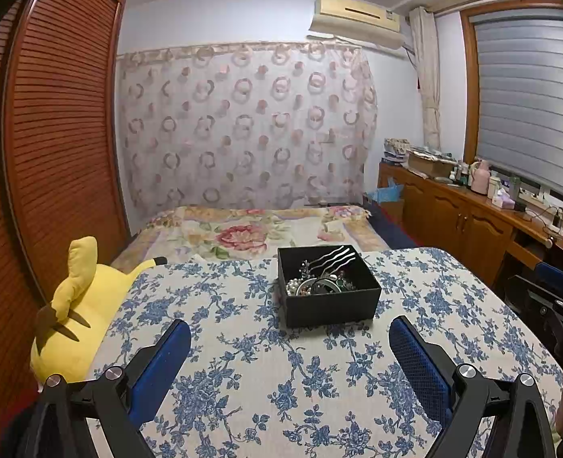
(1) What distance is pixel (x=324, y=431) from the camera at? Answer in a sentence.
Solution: The depth is 18cm.
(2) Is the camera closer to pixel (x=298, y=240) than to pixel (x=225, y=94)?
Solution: Yes
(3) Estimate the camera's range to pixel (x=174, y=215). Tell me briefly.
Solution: Estimated at 135cm.
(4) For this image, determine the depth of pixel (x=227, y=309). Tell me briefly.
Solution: Maybe 35cm.
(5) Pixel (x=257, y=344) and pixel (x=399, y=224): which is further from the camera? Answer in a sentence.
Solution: Pixel (x=399, y=224) is the farther one.
